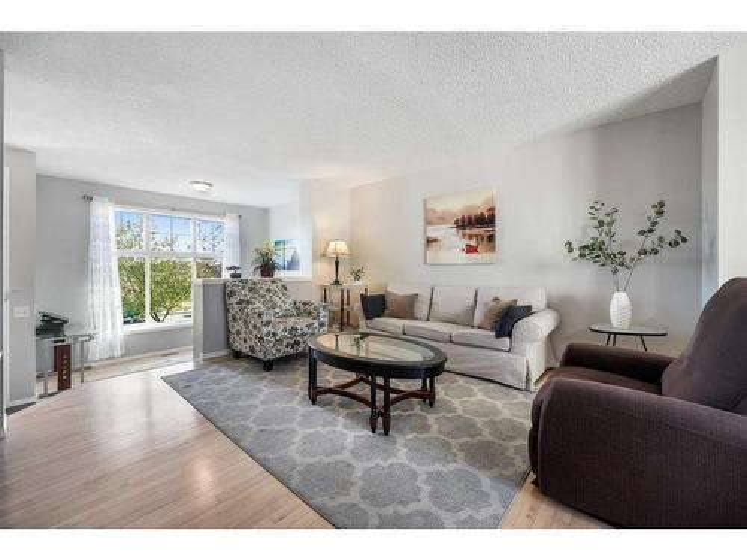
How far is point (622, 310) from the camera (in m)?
2.59
